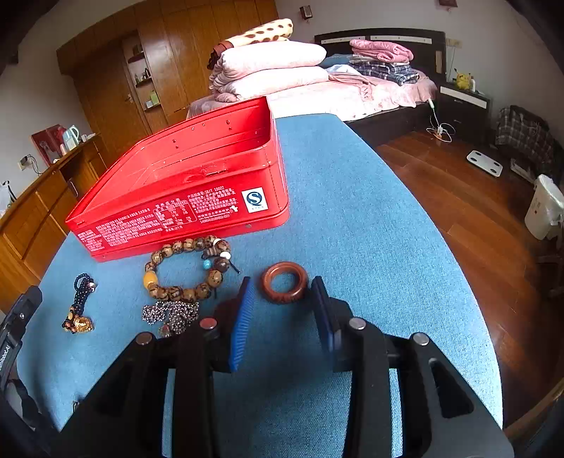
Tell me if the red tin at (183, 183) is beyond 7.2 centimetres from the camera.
Yes.
